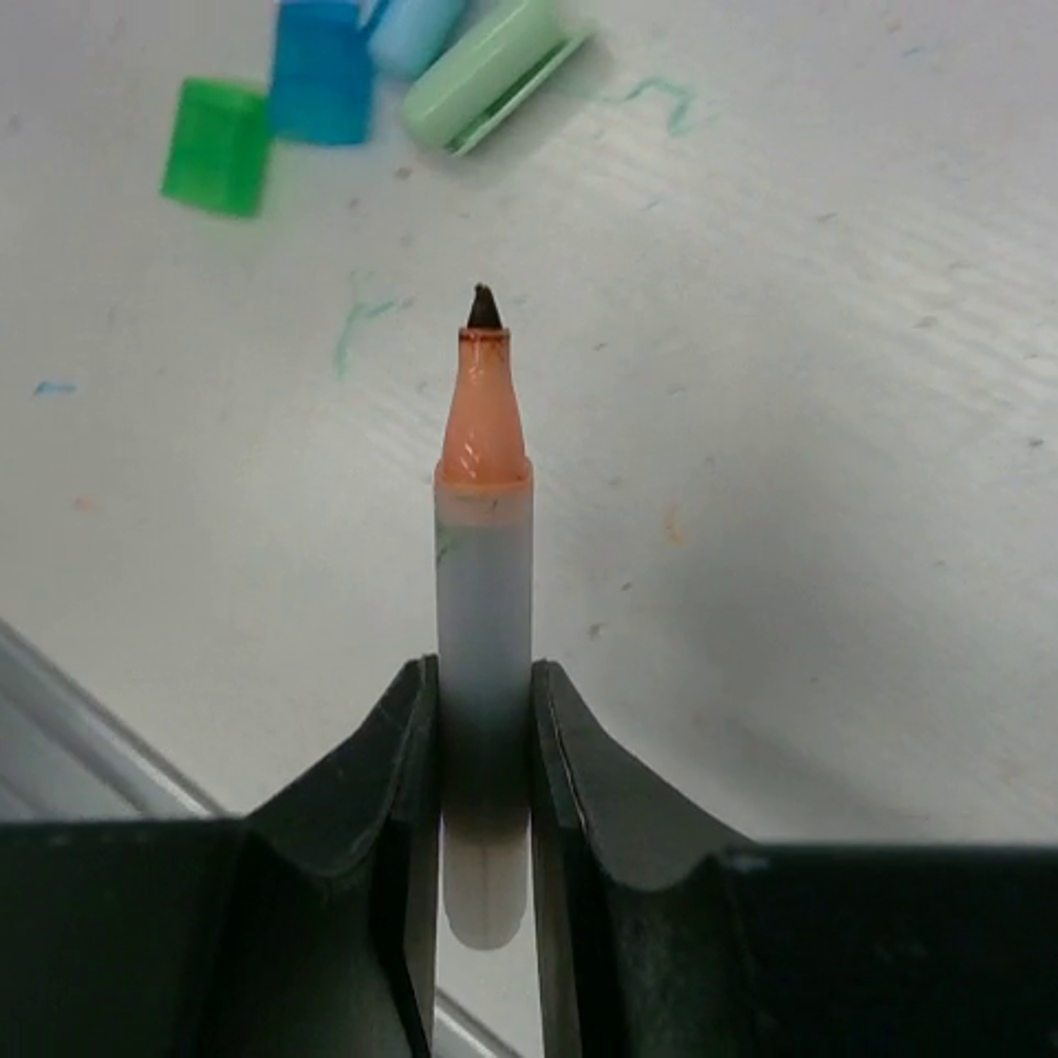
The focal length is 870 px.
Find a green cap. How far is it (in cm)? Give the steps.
Position in the image: (219, 153)
Opposite edges: (208, 208), (232, 82)
Span in the image = √((232 - 208)² + (208 - 82)²) = 128 px
Physical span ≈ 3.1 cm
Depth = focal length · physical span / span in the image = 870 · 3.1 / 128 = 21.1 cm
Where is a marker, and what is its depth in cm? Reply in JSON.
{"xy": [483, 479], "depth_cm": 11.2}
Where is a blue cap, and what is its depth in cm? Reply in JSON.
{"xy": [322, 71], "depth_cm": 20.6}
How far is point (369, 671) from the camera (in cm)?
23.5
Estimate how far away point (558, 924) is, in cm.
7.7
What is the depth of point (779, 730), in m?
0.196
